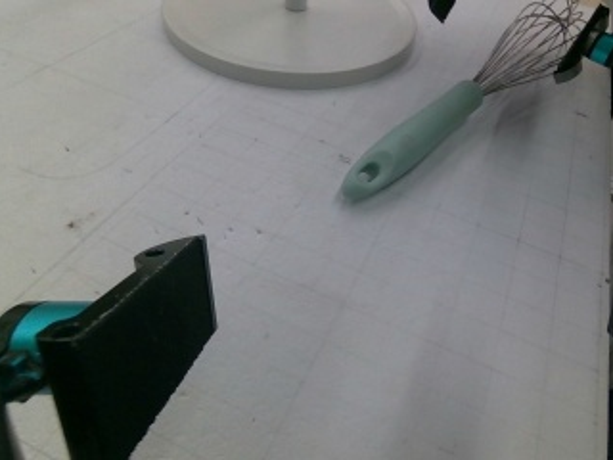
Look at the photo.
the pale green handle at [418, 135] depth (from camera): 24.5 cm.
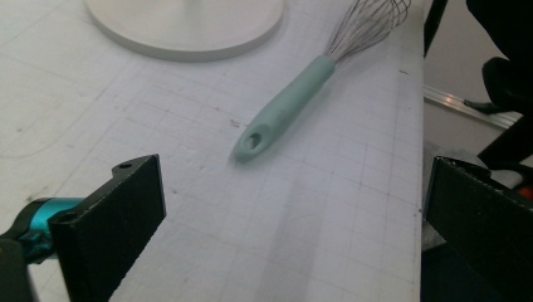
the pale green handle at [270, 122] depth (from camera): 20.5 cm.
